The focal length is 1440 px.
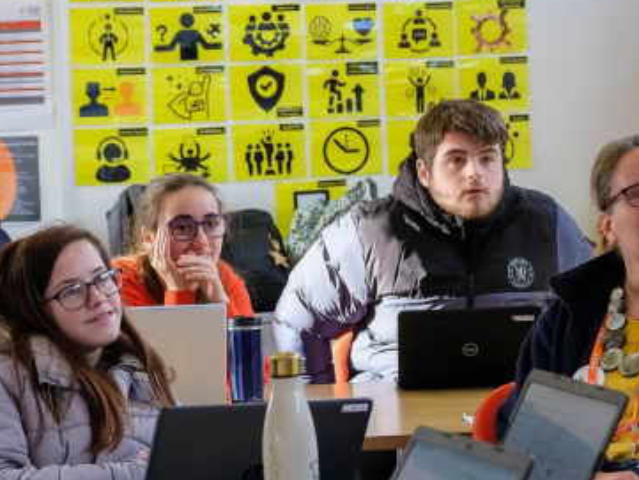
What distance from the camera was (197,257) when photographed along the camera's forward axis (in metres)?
3.77

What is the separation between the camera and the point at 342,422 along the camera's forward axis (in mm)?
2231

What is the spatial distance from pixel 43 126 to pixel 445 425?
8.82 feet

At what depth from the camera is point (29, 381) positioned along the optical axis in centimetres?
253

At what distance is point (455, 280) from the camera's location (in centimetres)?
412

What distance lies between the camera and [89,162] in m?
5.28

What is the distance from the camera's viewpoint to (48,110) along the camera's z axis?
5258mm

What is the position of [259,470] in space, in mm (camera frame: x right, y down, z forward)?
(-94, 361, 2252)

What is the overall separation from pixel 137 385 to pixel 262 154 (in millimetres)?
2771

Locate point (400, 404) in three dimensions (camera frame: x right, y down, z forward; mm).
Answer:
(191, 385, 3373)

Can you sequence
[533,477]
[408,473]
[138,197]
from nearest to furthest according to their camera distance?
[408,473], [533,477], [138,197]

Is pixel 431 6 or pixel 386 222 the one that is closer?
pixel 386 222

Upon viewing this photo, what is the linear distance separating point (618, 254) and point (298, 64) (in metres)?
2.69

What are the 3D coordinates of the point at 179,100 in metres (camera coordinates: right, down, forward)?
(-0.52, -0.52, 5.36)

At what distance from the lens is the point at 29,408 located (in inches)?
99.2

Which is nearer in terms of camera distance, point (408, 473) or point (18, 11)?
point (408, 473)

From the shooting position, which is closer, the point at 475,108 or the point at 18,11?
the point at 475,108

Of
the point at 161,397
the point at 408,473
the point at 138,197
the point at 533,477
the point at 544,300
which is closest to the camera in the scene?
the point at 408,473

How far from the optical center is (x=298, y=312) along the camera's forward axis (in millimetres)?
4245

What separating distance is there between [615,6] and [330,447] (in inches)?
149

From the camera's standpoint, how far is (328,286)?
4185 millimetres

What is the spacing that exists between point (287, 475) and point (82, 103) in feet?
11.6

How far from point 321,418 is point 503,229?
2.06 meters
